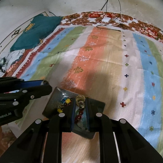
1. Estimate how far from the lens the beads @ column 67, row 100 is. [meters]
0.226 meters.
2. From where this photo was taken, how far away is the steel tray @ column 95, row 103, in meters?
0.171 meters.
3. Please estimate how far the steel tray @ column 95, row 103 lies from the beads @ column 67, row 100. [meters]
0.094 meters.
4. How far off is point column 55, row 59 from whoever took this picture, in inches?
14.3 inches.
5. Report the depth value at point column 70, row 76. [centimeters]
29.7 centimeters.
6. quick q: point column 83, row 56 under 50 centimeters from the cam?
Yes.
